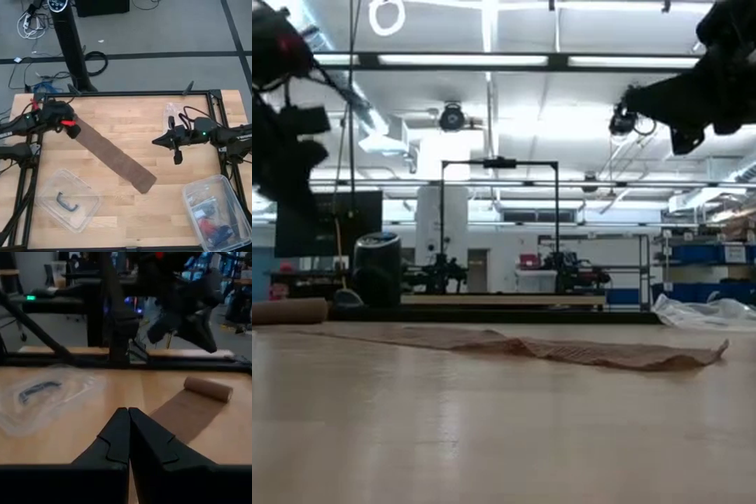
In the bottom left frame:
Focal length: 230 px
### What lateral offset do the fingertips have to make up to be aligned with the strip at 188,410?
Something like 15.8 cm to the right.

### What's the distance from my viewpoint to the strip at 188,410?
The camera is 47.0 cm from the strip at 188,410.

